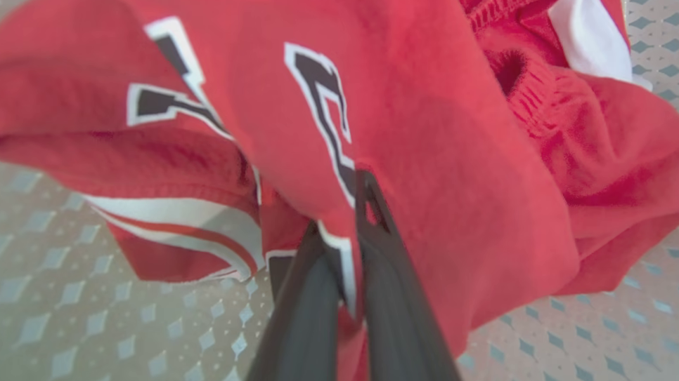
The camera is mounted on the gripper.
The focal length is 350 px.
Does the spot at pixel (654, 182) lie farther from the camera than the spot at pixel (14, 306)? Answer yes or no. Yes.
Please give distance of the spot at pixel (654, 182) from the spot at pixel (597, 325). ~63 mm.
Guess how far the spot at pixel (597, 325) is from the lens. ~138 mm.
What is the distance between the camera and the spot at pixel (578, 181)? ~116 mm.
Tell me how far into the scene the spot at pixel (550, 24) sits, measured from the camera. ~137 mm.
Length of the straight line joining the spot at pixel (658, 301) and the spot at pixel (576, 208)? ~63 mm.
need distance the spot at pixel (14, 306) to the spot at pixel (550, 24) ~213 mm.
